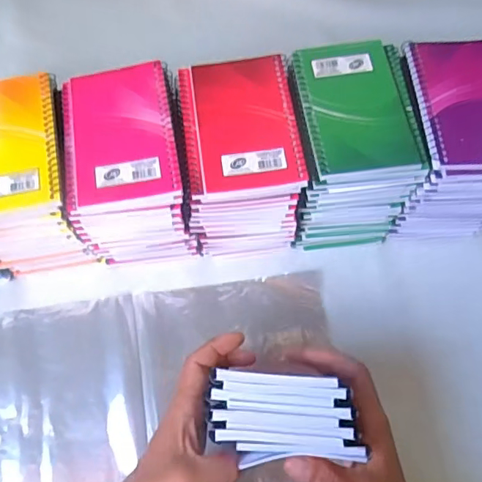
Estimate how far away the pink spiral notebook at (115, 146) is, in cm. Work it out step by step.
Edge pixels: (128, 66), (128, 208)
Real size ≈ 11.6 cm
Size in the image = 208 - 66 = 142 px
Focal length ≈ 500 px
Depth = focal length × real size / size in the image = 500 × 11.6 / 142 = 40.8 cm
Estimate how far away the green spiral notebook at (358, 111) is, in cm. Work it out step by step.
Edge pixels: (337, 44), (369, 175)
Real size ≈ 11.1 cm
Size in the image = √((369 - 337)² + (175 - 44)²) = 135 px
Depth = focal length × real size / size in the image = 500 × 11.1 / 135 = 41.1 cm
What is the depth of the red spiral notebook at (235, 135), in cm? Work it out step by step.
Edge pixels: (232, 61), (251, 195)
Real size ≈ 11.2 cm
Size in the image = √((251 - 232)² + (195 - 61)²) = 135 px
Depth = focal length × real size / size in the image = 500 × 11.2 / 135 = 41.5 cm
